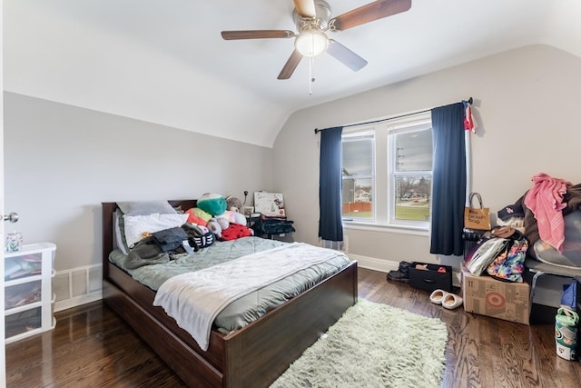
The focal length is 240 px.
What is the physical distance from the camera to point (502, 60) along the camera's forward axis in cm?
254

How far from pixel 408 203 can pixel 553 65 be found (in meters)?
1.91

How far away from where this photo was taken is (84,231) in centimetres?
255

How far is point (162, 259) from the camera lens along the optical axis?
84.8 inches

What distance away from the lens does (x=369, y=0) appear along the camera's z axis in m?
1.86

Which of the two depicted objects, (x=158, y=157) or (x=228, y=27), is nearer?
(x=228, y=27)

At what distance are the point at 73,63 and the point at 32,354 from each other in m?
2.40

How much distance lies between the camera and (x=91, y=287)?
8.41 feet

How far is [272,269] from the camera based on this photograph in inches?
73.4

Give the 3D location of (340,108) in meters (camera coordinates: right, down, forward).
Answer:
(0.77, -1.31, 3.72)

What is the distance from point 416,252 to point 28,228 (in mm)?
4145

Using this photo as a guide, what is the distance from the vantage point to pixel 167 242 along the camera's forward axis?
7.45 ft

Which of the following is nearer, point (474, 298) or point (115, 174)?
point (474, 298)

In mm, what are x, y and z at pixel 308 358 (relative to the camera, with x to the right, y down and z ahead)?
(120, 1114, 1641)

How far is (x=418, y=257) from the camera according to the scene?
3.11 m

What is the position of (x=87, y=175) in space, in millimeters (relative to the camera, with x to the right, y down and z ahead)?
(-2131, -191, 2541)

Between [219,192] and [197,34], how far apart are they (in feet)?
7.21

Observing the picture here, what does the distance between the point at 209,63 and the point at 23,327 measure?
291cm

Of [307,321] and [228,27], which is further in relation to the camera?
[228,27]

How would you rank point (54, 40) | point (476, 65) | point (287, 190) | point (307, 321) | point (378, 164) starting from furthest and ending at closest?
1. point (287, 190)
2. point (378, 164)
3. point (476, 65)
4. point (54, 40)
5. point (307, 321)

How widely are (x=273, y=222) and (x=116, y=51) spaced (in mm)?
2823

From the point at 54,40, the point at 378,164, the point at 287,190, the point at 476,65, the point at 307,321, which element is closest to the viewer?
the point at 307,321

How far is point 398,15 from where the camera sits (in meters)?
2.03
